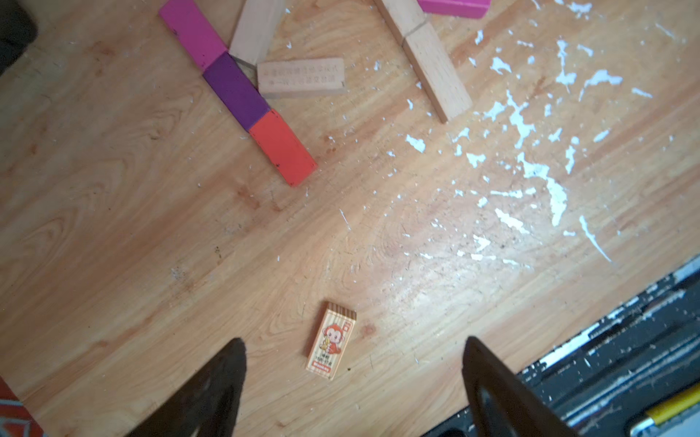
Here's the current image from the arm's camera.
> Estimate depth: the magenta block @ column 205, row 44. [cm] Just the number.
21.1
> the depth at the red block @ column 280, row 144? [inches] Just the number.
8.5
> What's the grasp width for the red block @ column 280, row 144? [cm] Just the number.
3.0
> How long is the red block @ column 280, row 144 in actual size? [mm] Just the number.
61
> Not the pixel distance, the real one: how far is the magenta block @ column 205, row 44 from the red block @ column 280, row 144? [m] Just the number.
0.103
